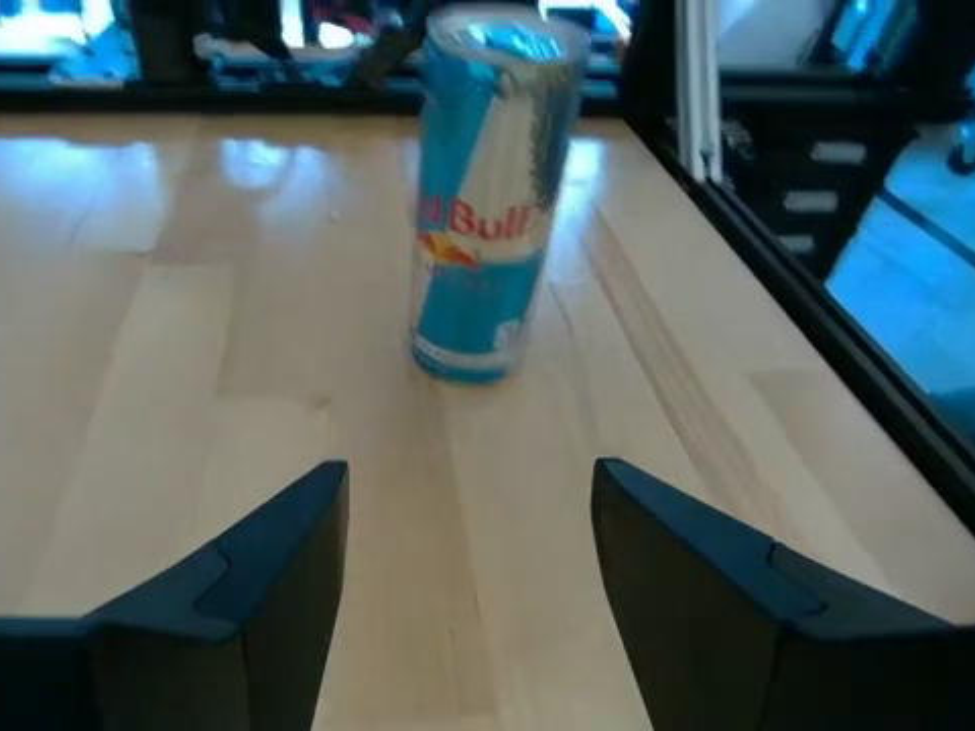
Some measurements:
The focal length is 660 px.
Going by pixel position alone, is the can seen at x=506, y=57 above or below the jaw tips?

above

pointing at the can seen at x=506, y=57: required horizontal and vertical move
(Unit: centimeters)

2.1 cm to the right, then 7.7 cm up

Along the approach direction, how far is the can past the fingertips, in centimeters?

about 12.3 cm

